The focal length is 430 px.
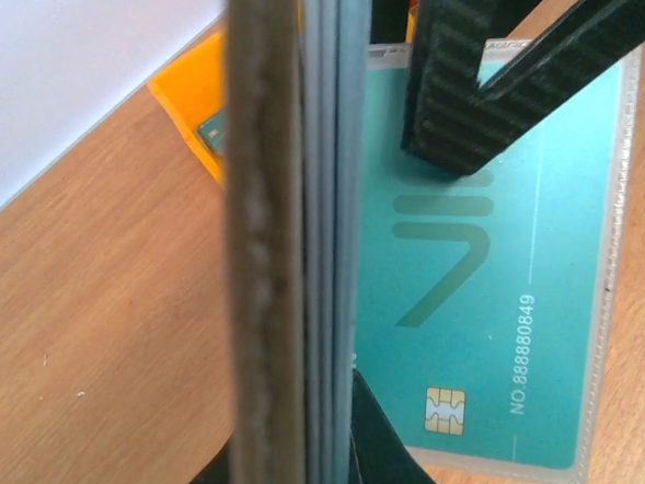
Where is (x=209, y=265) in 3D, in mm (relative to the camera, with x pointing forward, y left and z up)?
(418, 111, -23)

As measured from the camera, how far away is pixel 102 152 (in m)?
0.548

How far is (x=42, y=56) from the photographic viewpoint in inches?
20.53

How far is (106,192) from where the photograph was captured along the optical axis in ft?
1.665

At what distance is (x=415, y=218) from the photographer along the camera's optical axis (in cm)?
9.2

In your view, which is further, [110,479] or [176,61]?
[176,61]

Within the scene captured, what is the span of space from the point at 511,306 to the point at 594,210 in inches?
0.96

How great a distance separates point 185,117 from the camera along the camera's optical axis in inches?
19.46

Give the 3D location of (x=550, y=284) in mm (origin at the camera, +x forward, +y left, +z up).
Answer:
(87, -46, -9)

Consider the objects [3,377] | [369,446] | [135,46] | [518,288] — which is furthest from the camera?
[135,46]

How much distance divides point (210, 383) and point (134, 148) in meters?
0.330

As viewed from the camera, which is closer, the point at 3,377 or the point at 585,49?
the point at 585,49

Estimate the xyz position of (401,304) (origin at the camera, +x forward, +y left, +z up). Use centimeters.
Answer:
(9.5, -1.7, -1.4)

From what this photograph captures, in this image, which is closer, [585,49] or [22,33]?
[585,49]

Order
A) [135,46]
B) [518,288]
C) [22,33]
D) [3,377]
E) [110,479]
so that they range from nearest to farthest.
[518,288] → [110,479] → [3,377] → [22,33] → [135,46]

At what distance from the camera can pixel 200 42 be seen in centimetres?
63.2

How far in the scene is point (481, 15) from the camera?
0.068 m

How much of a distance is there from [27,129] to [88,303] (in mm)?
283

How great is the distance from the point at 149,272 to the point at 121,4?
14.93 inches

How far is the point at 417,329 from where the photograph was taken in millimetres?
95

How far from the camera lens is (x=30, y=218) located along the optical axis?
52.1 centimetres

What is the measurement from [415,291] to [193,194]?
414 mm

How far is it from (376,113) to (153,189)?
1.462 feet
